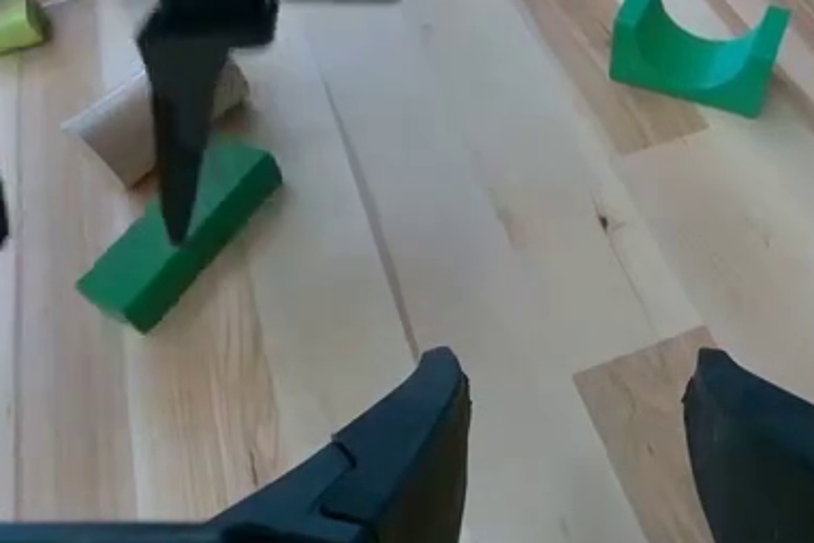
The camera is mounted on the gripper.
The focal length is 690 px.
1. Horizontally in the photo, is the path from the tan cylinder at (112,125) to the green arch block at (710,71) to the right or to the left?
right
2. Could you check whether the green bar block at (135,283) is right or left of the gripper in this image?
left
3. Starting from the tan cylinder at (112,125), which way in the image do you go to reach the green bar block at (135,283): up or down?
down
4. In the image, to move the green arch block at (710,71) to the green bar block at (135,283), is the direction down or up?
down
